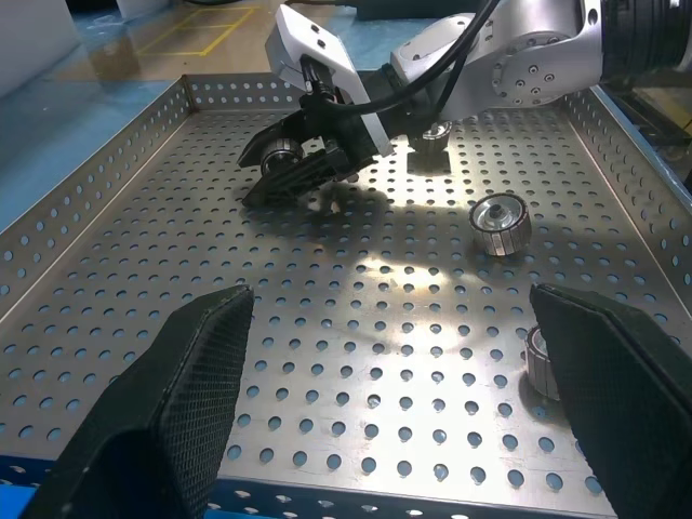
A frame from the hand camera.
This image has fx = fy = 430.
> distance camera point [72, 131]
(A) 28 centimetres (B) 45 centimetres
(B) 45 centimetres
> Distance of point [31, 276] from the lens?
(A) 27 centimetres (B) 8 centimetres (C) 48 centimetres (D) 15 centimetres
(A) 27 centimetres
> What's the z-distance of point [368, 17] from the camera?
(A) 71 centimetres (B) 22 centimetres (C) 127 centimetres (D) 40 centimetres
(A) 71 centimetres
